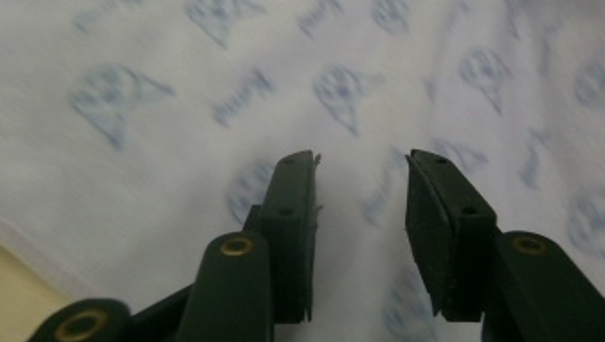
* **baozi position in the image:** baozi not visible
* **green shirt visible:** N
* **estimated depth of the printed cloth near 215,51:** 15 centimetres
